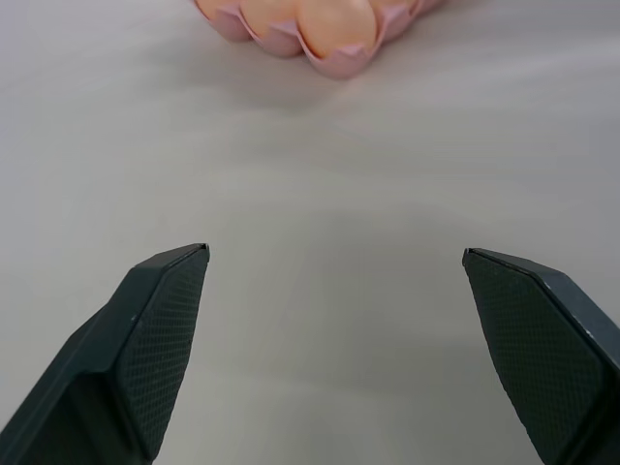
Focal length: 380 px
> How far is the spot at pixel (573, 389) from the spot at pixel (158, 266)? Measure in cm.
7.7 centimetres.
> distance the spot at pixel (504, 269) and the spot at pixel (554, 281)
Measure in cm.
1.2 centimetres.
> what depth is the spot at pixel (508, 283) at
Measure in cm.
8.1 centimetres.
